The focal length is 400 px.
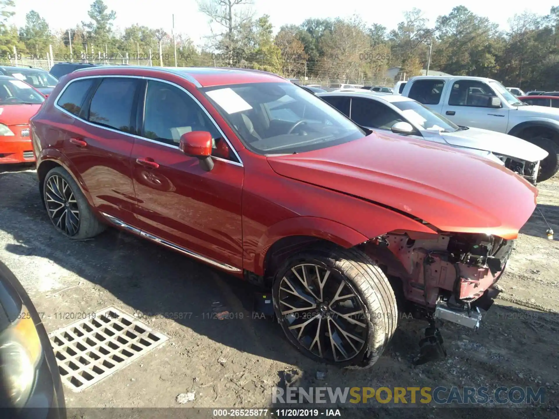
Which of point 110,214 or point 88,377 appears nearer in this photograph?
point 88,377

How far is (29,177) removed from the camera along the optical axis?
6969mm

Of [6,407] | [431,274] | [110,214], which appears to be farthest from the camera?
[110,214]

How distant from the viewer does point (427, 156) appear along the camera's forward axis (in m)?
3.05

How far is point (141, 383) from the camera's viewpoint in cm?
262

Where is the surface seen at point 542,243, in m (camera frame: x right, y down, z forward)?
(3.14, 0.41, 4.81)

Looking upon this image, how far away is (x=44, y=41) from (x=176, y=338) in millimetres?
53391

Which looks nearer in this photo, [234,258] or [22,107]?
[234,258]

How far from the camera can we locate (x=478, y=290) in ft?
8.39

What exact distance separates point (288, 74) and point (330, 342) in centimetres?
4621

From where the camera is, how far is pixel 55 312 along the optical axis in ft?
10.9

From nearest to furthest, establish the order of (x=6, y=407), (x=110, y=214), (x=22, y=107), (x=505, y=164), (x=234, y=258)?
(x=6, y=407)
(x=234, y=258)
(x=110, y=214)
(x=505, y=164)
(x=22, y=107)

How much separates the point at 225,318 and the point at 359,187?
161cm

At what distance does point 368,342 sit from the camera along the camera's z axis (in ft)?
8.29

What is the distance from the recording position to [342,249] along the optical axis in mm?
2564

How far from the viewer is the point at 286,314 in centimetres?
288

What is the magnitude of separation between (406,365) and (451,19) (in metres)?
83.6

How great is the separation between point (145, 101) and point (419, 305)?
2.77 metres

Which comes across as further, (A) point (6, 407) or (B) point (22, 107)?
(B) point (22, 107)

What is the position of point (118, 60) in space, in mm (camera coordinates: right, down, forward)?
(-13927, -12872, 34781)

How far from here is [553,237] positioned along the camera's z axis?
496 cm

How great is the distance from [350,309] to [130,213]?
2.22 m

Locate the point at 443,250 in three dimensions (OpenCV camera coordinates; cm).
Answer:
(103, 26, 253)
